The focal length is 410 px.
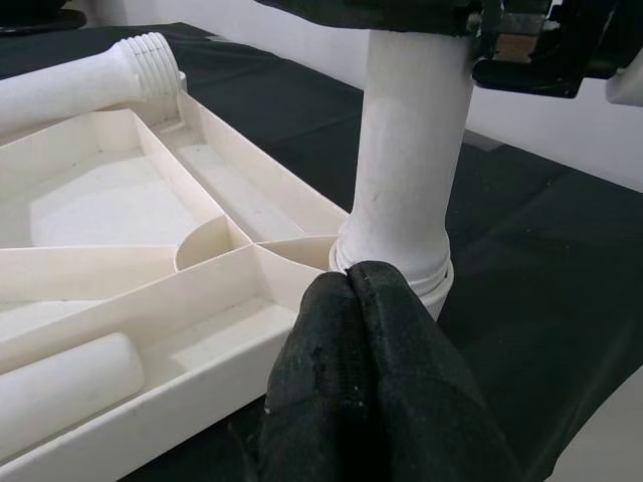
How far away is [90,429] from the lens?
109 millimetres

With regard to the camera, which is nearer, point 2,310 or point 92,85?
point 2,310

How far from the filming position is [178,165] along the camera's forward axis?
248 mm

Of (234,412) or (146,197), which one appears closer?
(234,412)

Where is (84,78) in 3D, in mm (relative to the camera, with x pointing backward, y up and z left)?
(-292, 116, 173)

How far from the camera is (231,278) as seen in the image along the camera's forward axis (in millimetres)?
180

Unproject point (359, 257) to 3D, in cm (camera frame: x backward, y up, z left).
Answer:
(-15.4, -0.7, -1.3)

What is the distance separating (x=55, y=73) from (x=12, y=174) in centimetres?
7.7

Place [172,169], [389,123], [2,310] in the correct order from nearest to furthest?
[389,123] < [2,310] < [172,169]

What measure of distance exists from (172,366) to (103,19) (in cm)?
107.6

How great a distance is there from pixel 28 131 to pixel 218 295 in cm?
22.0

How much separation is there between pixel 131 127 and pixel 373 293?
0.30 meters

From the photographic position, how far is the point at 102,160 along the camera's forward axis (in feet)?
1.00

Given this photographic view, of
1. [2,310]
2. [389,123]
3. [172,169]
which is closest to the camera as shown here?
[389,123]

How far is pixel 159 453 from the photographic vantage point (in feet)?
0.44

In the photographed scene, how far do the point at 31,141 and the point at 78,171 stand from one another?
3.3 cm

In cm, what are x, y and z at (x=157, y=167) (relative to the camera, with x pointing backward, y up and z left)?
(-29.4, 5.2, 12.1)

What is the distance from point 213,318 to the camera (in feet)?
0.60

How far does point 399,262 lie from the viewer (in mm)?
147

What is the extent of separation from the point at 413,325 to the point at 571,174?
29.6 centimetres

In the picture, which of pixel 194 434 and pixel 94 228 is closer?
pixel 194 434

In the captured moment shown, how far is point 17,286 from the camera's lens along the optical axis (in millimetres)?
187

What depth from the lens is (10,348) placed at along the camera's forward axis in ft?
0.45
